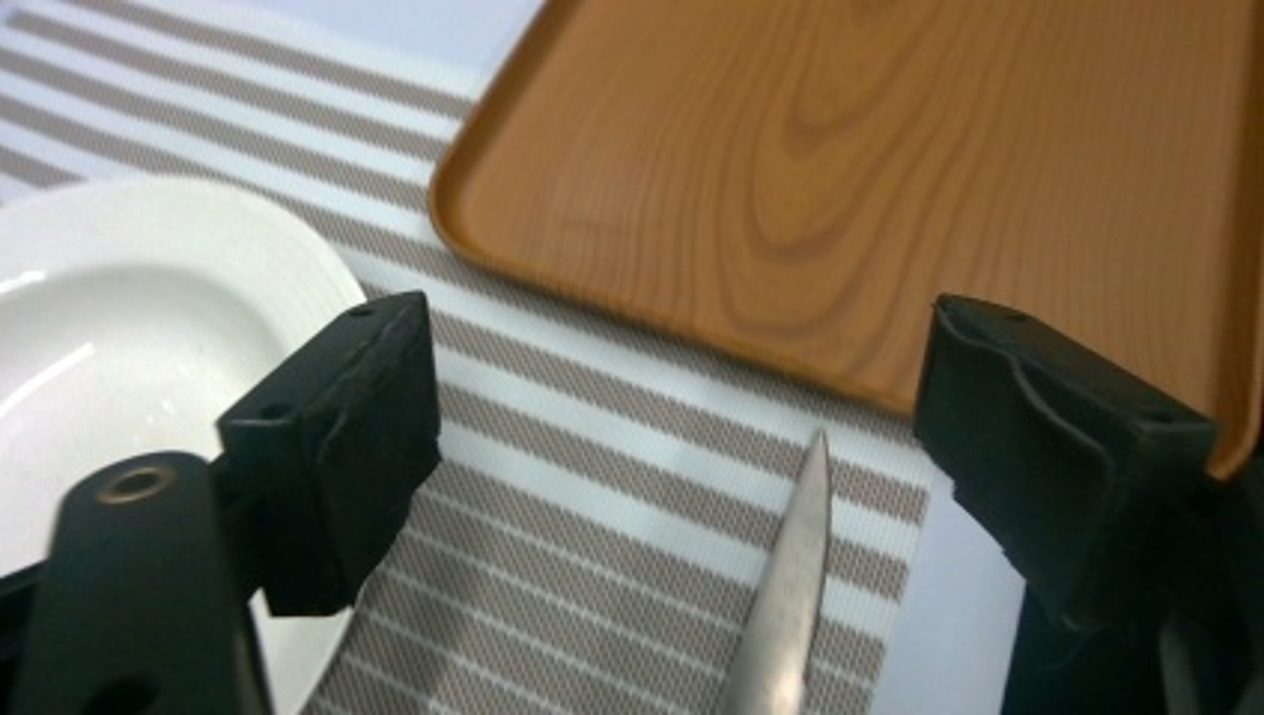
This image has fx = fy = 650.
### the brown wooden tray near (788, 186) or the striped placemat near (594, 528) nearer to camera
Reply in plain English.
For the brown wooden tray near (788, 186) versus the striped placemat near (594, 528), closer to the camera is the striped placemat.

